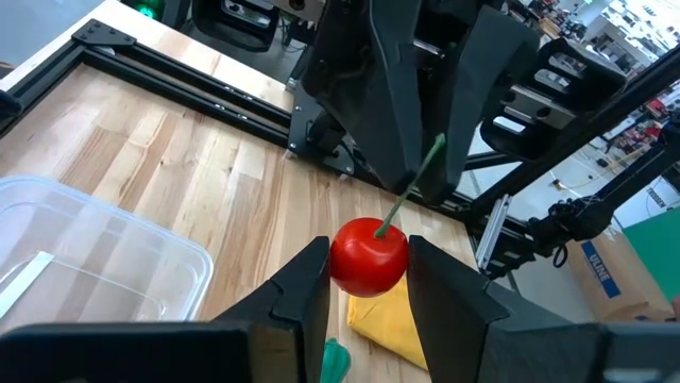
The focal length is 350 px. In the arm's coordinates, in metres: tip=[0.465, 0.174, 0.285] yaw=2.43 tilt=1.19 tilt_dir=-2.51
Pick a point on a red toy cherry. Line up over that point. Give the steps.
Red toy cherry: pixel (369, 255)
Going straight down, the gripper lands at: (373, 254)
Offset right in the image ≈ -0.007 m
Offset up in the image ≈ -0.007 m
Image right, in the arm's axes = (cos(yaw), sin(yaw)) = (cos(2.43), sin(2.43)) = (-0.757, 0.653)
Image up, in the arm's axes = (-sin(yaw), cos(yaw)) = (-0.653, -0.757)
Move = offset right · image right + offset up · image up = -0.007 · (-0.757, 0.653) + (-0.007) · (-0.653, -0.757) = (0.010, 0.001) m
Target = tip + move = (0.465, 0.174) + (0.010, 0.001) = (0.475, 0.175) m
Distance to move = √(0.010² + 0.001²) = 0.010 m
Lined up already (within 0.02 m)? 0.010 < 0.02, so yes
